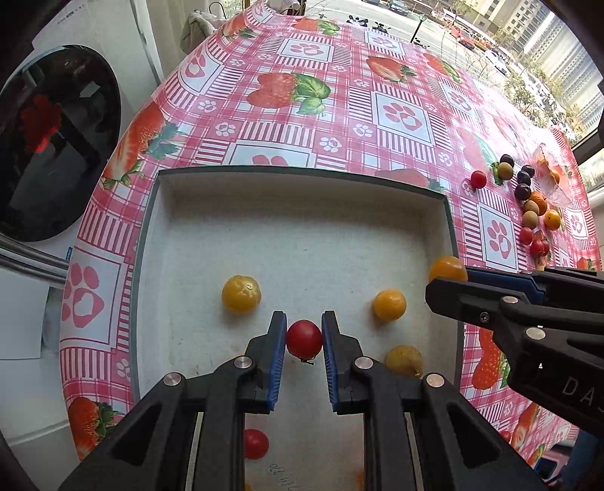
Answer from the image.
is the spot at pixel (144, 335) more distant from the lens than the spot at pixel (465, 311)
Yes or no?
yes
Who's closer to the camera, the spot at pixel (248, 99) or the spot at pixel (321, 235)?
the spot at pixel (321, 235)
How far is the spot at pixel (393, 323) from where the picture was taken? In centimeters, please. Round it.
15 centimetres
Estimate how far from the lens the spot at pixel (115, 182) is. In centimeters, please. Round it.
12 centimetres
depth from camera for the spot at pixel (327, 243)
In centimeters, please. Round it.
16 centimetres
